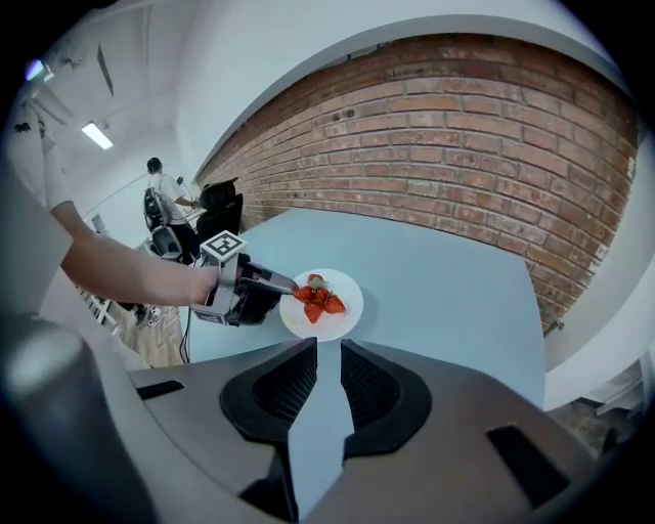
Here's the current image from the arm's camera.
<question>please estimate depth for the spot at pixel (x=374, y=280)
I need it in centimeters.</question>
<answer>36.6 cm</answer>
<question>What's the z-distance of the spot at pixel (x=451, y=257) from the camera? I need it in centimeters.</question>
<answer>38.0 cm</answer>
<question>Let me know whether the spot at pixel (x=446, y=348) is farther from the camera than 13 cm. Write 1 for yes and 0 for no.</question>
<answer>1</answer>
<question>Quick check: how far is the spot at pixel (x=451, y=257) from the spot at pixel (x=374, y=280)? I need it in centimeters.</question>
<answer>25.4 cm</answer>
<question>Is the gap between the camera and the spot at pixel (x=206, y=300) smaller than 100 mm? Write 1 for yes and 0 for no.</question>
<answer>0</answer>
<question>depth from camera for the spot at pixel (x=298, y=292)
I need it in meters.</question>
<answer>0.282 m</answer>
